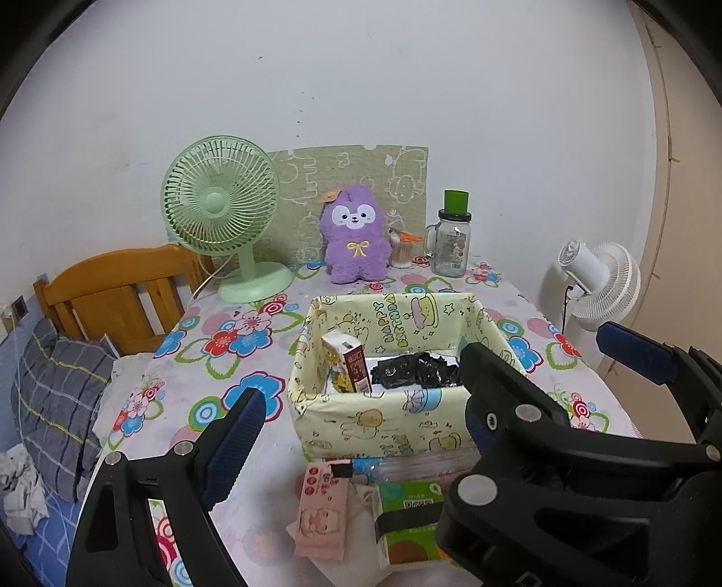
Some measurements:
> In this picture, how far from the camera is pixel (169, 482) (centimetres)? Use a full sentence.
Pixel (169, 482) sits 5.3 cm from the camera.
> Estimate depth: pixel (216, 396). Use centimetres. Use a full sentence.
From the viewpoint of this photo, pixel (216, 396) is 31.4 cm away.
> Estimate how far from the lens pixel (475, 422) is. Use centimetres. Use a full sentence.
In camera coordinates, pixel (475, 422) has a depth of 7.9 cm.
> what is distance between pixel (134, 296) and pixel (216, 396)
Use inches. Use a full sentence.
Pixel (134, 296) and pixel (216, 396) are 24.7 in apart.
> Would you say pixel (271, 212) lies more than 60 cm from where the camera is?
no
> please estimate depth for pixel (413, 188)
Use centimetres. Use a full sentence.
The estimated depth of pixel (413, 188) from the camera is 61.7 cm.
